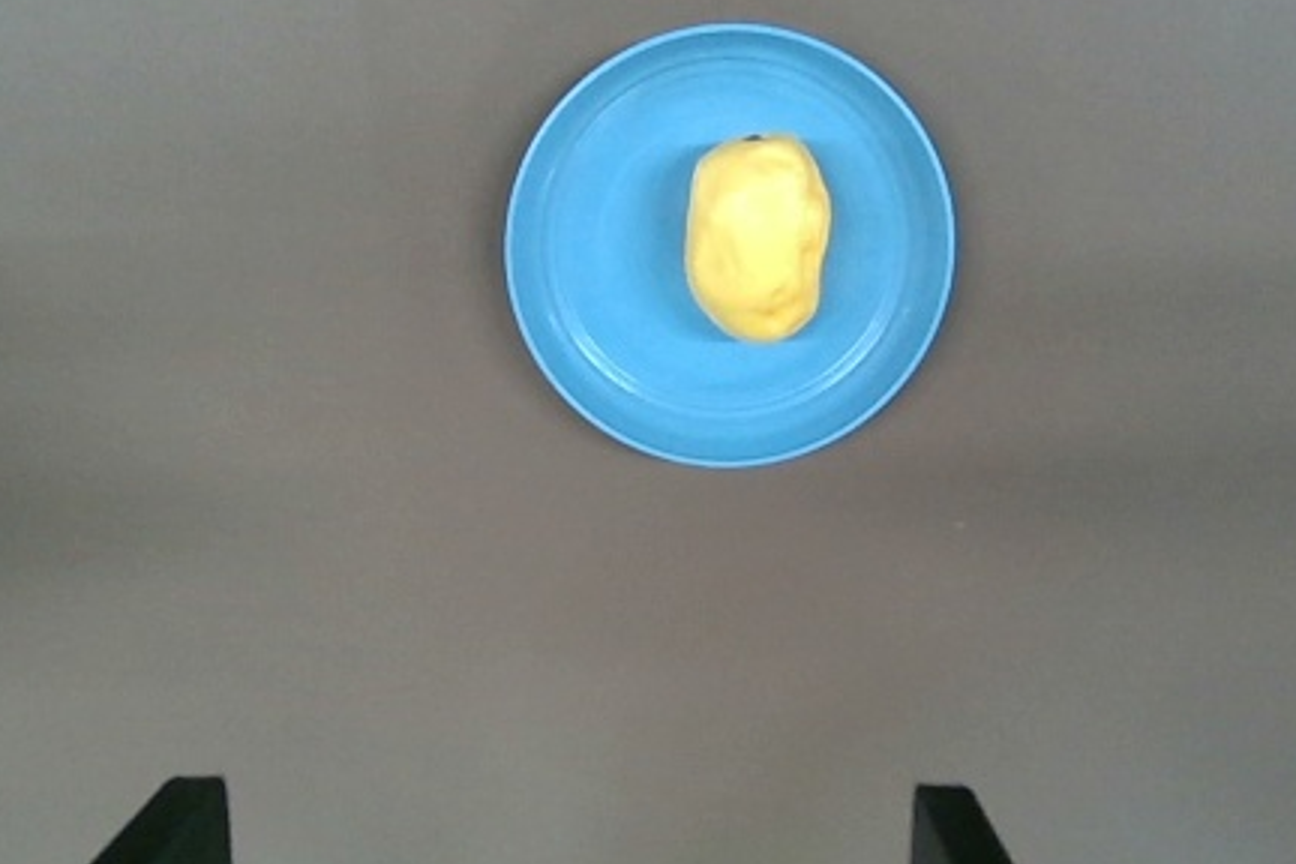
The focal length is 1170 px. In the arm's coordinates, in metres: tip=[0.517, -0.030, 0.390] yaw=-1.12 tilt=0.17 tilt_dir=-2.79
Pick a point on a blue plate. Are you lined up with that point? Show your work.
Blue plate: pixel (613, 325)
Where the gripper would land: (640, 284)
Gap right in the picture ≈ -0.012 m
Gap up in the picture ≈ -0.018 m
Picture right, in the arm's axes = (cos(yaw), sin(yaw)) = (cos(-1.12), sin(-1.12)) = (0.436, -0.900)
Picture up, in the arm's axes = (-sin(yaw), cos(yaw)) = (0.900, 0.436)
Move = gap right × picture right + gap up × picture up = -0.012 × (0.436, -0.900) + (-0.018) × (0.900, 0.436) = (-0.021, 0.003) m
New position = tip + move = (0.517, -0.030) + (-0.021, 0.003) = (0.496, -0.027) m
Distance to move = √((-0.021)² + 0.003²) = 0.021 m
Lined up (within 0.02 m)? 0.021 ≥ 0.02, so no
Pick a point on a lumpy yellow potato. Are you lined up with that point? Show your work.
Lumpy yellow potato: pixel (760, 202)
Where the gripper would land: (640, 284)
Gap right in the picture ≈ 0.050 m
Gap up in the picture ≈ 0.044 m
Picture right, in the arm's axes = (cos(yaw), sin(yaw)) = (cos(-1.12), sin(-1.12)) = (0.436, -0.900)
Picture up, in the arm's axes = (-sin(yaw), cos(yaw)) = (0.900, 0.436)
Move = gap right × picture right + gap up × picture up = 0.050 × (0.436, -0.900) + 0.044 × (0.900, 0.436) = (0.061, -0.026) m
New position = tip + move = (0.517, -0.030) + (0.061, -0.026) = (0.578, -0.056) m
Distance to move = √(0.061² + (-0.026)²) = 0.066 m
Lined up (within 0.02 m)? 0.066 ≥ 0.02, so no
